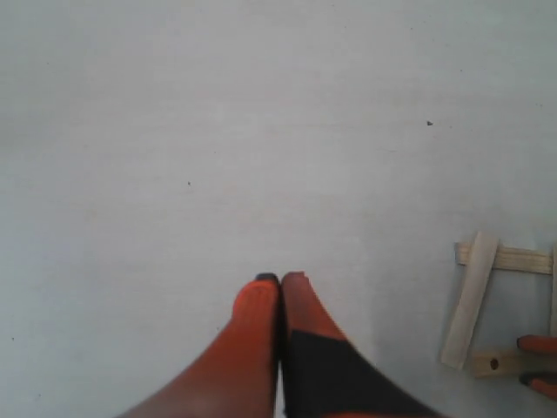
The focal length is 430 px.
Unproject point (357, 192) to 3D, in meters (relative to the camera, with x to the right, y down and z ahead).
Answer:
(0.067, 0.002, 0.358)

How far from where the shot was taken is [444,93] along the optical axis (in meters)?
0.409

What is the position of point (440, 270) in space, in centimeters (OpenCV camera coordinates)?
(13.4, 6.6, 35.2)

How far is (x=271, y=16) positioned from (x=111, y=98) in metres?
0.161

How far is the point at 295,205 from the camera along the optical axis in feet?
1.124

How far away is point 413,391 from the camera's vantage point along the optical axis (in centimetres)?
31.8

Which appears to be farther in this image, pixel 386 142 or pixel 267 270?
pixel 386 142

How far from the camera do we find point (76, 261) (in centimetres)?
29.6

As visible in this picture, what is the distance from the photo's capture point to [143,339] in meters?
0.290

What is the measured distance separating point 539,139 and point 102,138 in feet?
1.295

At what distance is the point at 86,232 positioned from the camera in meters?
0.304

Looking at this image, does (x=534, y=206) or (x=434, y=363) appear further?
(x=534, y=206)

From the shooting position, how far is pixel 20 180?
1.000ft

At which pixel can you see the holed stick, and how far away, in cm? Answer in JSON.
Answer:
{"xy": [496, 362], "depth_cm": 33.7}

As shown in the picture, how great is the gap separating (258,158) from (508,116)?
0.827 feet

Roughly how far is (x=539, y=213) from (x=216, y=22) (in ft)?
1.101

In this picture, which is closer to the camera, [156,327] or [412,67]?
[156,327]

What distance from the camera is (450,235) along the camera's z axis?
36.4 centimetres
